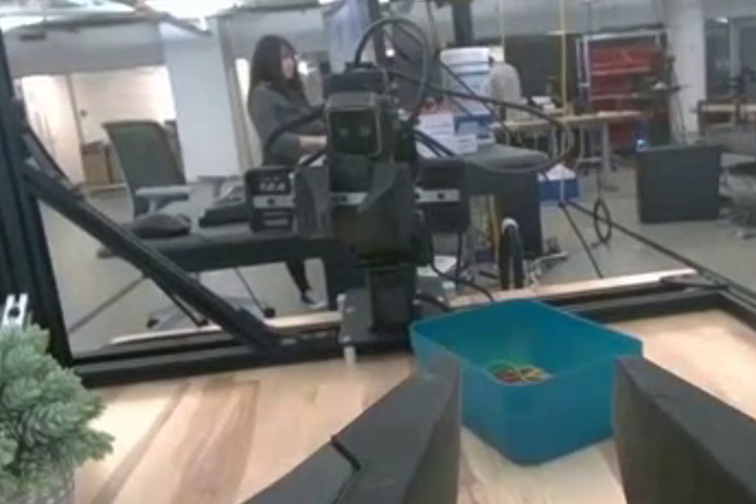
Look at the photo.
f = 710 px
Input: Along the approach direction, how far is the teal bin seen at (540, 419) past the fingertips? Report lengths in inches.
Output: The teal bin seen at (540, 419) is 13.5 in ahead.
